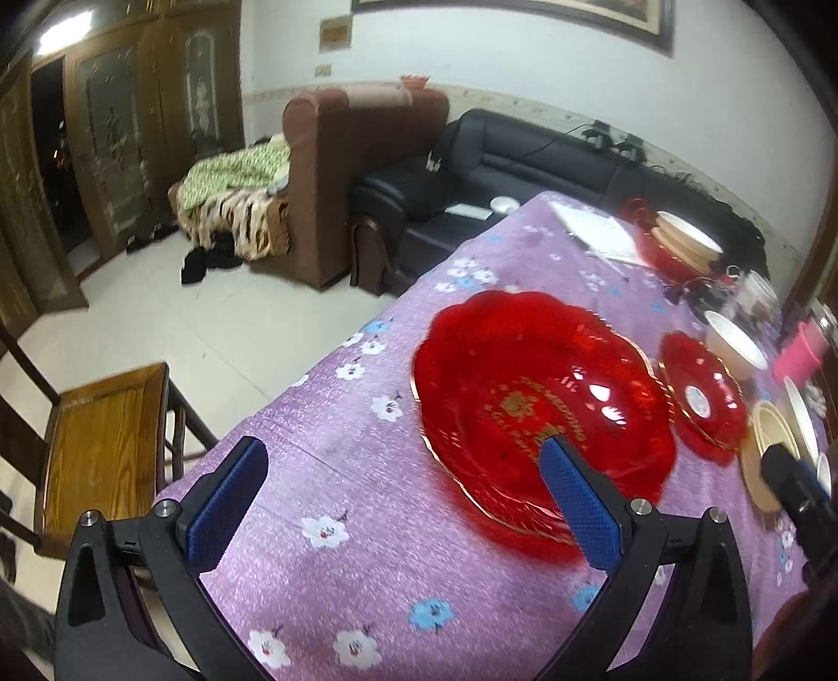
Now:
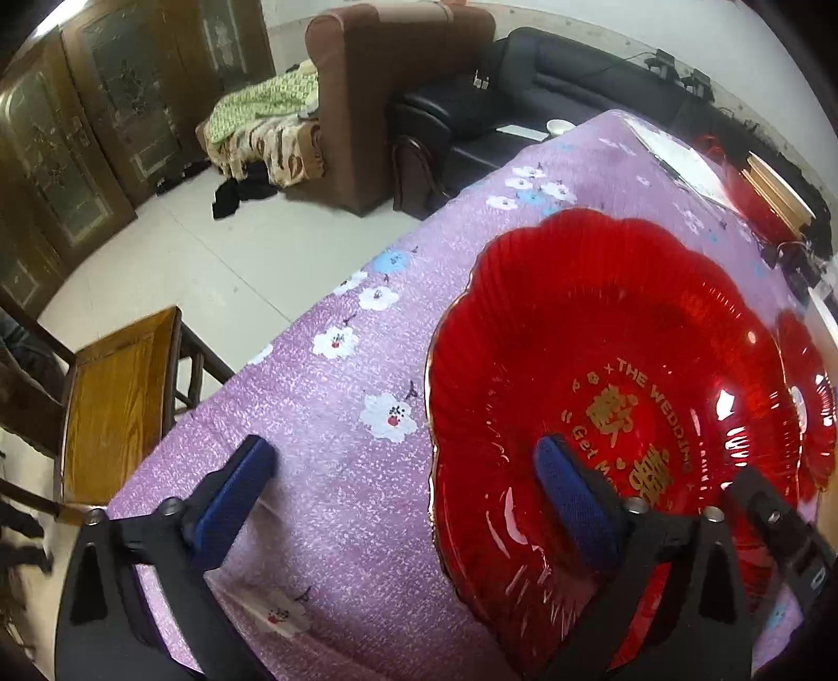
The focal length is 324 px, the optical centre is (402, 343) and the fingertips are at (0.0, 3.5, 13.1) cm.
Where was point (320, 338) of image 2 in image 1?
[340, 370]
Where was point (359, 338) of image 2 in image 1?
[364, 369]
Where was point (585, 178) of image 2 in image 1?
[506, 263]
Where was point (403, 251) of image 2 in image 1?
[384, 321]
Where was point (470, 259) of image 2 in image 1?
[425, 324]
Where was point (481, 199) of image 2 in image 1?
[431, 285]
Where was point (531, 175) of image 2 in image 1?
[466, 265]
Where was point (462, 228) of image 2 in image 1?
[419, 305]
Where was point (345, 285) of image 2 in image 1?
[349, 341]
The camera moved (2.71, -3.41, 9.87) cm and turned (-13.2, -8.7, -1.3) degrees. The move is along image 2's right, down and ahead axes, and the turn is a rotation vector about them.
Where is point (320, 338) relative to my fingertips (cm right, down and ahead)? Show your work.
In image 1: (340, 370)
Lens distortion: small
Corrected for the turn = (340, 370) rotated by (13.2, 8.7, 1.3) degrees = (390, 294)
Shift in x = 390 - 320 = 70 px
Pixels from centre = 390 - 402 = -12 px
Depth = (focal length · move right - pixels from centre · move ahead) / shift = (324 · 2.71 - (-12) · 9.87) / 70 = (878.04 - (-118.44)) / 70 = 996.48 / 70 = 14.2 cm
Right of the camera = (x - centre x) · depth / focal length = (320 - 402) · 14.2 / 324 = -3.6 cm
Down from the camera = (y - centre y) · depth / focal length = (338 - 343) · 14.2 / 324 = -0.2 cm
Offset = (right, down, depth) - fingertips = (-3.6, -0.2, 14.2) - (0.0, 3.5, 13.1) = (-3.6, -3.7, 1.1) cm
Is that point where the fingertips would close? no
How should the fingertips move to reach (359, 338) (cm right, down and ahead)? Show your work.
In image 1: (364, 369)
Lens distortion: small
Corrected for the turn = (364, 369) rotated by (13.2, 8.7, 1.3) degrees = (414, 294)
Shift in x = 414 - 359 = 55 px
Pixels from centre = 414 - 402 = 12 px
Depth = (focal length · move right - pixels from centre · move ahead) / shift = (324 · 2.71 - 12 · 9.87) / 55 = (878.04 - 118.44) / 55 = 759.6 / 55 = 13.8 cm
Right of the camera = (x - centre x) · depth / focal length = (359 - 402) · 13.8 / 324 = -1.8 cm
Down from the camera = (y - centre y) · depth / focal length = (338 - 343) · 13.8 / 324 = -0.2 cm
Offset = (right, down, depth) - fingertips = (-1.8, -0.2, 13.8) - (0.0, 3.5, 13.1) = (-1.8, -3.7, 0.7) cm
Is that point where the fingertips would close? no
